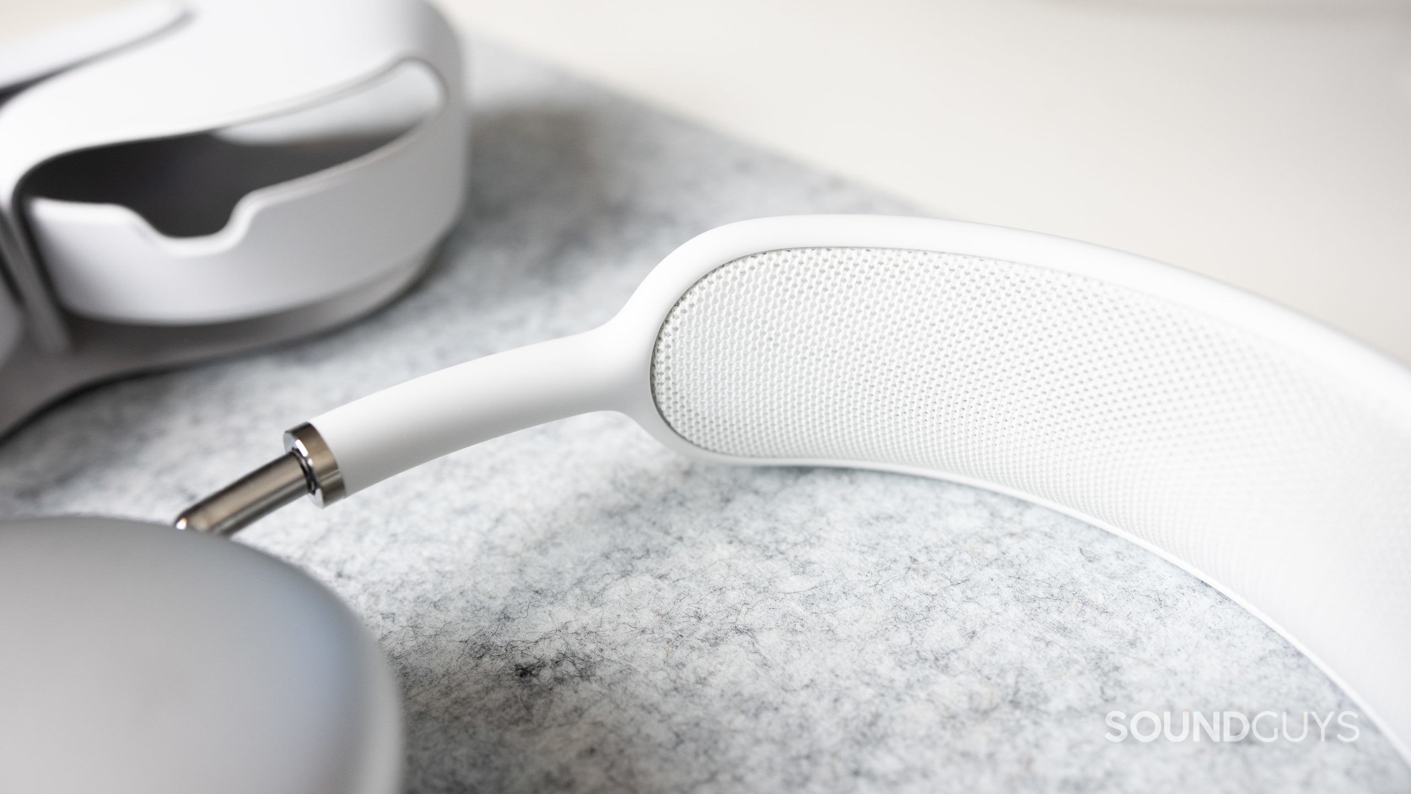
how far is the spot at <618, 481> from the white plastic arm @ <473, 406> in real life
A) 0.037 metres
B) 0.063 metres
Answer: A
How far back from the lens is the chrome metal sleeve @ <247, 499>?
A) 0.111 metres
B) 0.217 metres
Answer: B
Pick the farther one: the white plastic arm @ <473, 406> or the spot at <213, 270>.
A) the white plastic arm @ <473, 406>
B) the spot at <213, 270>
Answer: B
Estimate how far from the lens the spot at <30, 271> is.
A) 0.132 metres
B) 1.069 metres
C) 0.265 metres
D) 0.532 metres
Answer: C
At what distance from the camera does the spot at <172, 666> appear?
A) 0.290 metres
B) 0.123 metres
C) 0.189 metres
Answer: C
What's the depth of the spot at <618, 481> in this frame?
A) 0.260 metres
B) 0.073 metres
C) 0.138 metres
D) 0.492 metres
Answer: A
